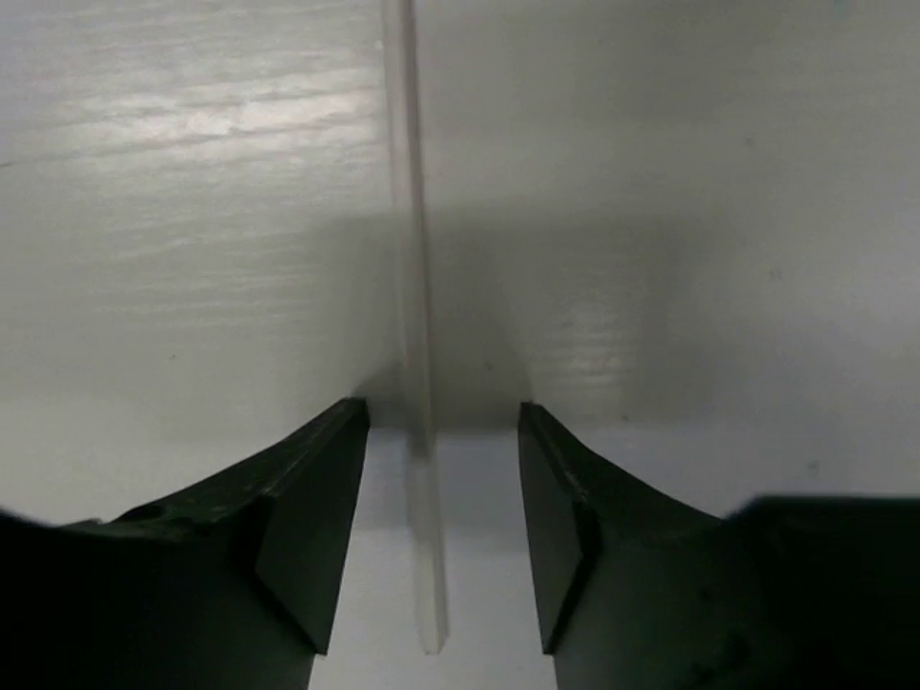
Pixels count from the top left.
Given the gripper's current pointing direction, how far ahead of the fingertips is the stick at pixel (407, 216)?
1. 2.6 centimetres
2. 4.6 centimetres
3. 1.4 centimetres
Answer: 1
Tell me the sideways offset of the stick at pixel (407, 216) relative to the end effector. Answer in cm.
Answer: 0.6 centimetres left
